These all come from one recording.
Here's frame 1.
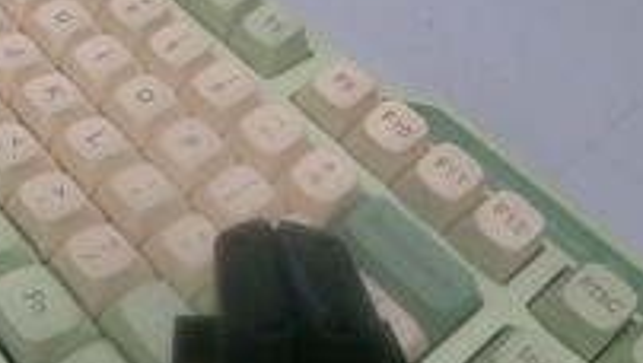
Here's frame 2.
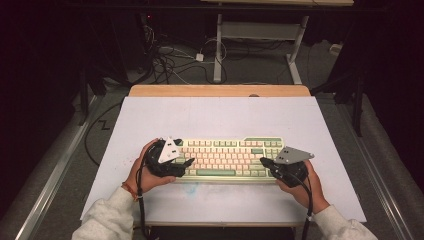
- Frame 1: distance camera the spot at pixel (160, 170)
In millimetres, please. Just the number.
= 173
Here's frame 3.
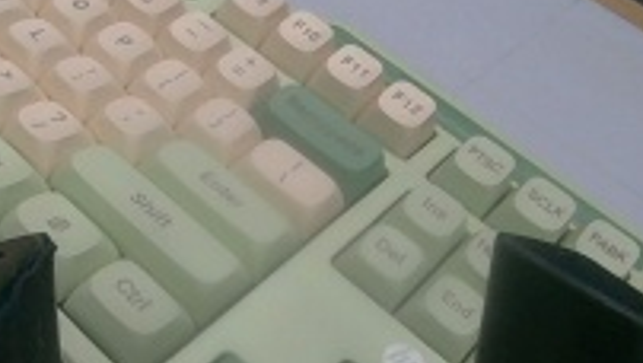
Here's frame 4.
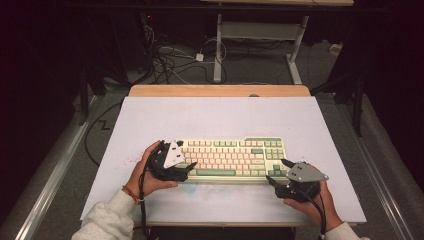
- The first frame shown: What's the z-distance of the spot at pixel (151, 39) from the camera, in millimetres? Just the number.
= 193
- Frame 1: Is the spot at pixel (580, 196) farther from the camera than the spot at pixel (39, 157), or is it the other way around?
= spot at pixel (580, 196)
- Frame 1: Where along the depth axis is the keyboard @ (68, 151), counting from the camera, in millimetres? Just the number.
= 165
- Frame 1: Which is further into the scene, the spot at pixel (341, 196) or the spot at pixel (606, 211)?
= spot at pixel (606, 211)
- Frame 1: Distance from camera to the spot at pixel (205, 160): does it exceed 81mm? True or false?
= true
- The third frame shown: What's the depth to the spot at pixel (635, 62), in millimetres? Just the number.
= 379
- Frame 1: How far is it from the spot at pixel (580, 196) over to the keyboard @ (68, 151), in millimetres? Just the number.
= 176
